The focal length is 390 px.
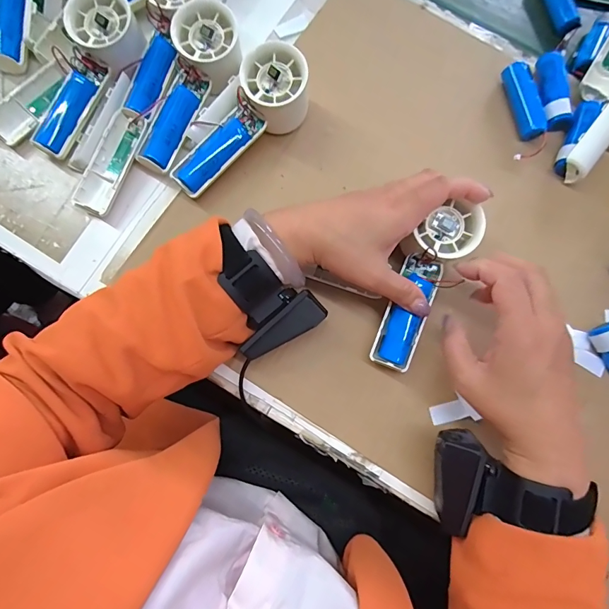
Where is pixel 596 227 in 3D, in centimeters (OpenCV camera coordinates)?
(27.0, -7.1, 36.3)

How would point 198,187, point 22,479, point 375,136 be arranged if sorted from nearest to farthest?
1. point 22,479
2. point 198,187
3. point 375,136

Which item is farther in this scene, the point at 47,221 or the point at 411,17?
the point at 411,17

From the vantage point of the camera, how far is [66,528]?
0.610 feet

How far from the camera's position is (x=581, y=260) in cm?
35.7

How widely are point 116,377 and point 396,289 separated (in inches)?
8.23

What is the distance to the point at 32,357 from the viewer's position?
261mm

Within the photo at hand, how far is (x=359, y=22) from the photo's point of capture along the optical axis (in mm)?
408

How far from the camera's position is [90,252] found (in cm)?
35.4

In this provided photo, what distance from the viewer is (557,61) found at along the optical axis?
1.246ft

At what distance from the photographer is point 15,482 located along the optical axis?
19.8 cm

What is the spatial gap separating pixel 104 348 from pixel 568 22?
535 millimetres

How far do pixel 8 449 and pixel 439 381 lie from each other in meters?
0.301

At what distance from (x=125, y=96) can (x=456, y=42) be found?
1.094 ft

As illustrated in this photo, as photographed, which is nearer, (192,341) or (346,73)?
(192,341)

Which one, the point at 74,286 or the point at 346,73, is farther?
the point at 346,73

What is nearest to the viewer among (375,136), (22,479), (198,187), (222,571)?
(22,479)

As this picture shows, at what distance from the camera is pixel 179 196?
36.7 centimetres

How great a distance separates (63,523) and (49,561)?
0.060ft

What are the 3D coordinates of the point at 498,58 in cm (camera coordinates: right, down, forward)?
(19.7, -25.0, 40.0)

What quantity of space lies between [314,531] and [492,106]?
1.425 ft

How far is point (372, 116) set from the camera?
0.393 metres

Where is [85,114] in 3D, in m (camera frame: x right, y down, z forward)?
(-0.201, -0.174, 0.361)
